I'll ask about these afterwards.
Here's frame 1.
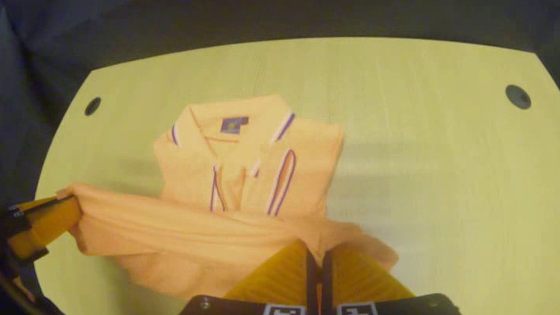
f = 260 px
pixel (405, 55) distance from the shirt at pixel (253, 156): 0.318 m
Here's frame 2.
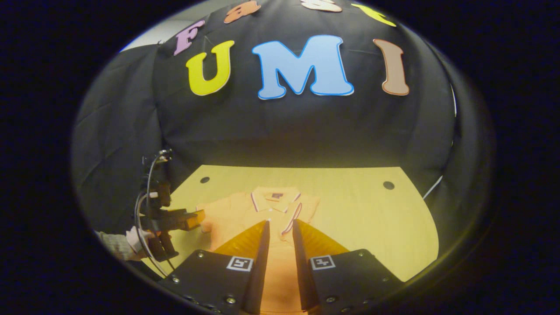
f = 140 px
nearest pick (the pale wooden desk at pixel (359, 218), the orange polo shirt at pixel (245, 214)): the pale wooden desk
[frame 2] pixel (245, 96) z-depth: 0.496 m
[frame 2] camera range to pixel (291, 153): 0.621 m
